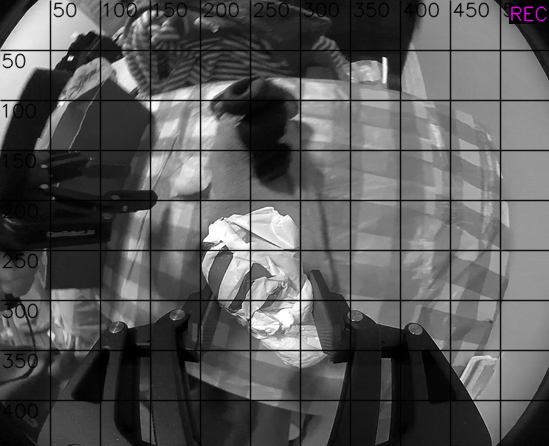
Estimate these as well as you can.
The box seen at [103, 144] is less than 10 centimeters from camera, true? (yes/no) No
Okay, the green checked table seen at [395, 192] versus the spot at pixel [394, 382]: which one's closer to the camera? The spot at pixel [394, 382]
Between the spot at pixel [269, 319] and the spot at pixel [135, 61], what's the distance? 62.5 centimeters
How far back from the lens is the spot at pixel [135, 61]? 34.8 centimeters
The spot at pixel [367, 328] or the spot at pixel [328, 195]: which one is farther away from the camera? The spot at pixel [328, 195]
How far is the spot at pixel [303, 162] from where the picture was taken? 18.8 centimeters
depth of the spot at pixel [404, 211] 17.5 centimeters
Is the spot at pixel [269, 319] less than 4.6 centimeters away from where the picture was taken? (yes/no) No
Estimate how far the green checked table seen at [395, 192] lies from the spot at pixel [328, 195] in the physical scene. 7.0 centimeters
